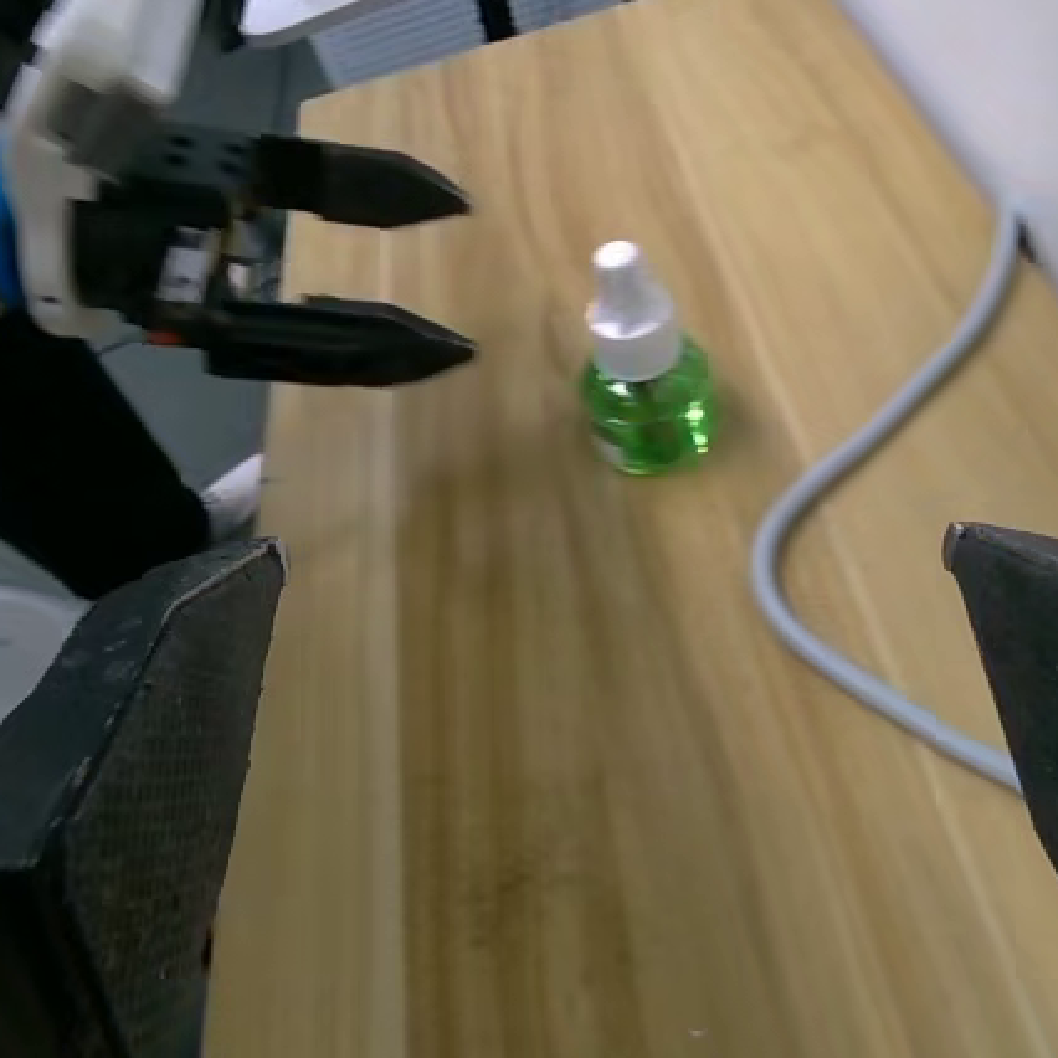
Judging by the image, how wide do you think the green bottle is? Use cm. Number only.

3.6

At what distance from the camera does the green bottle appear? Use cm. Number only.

30.0

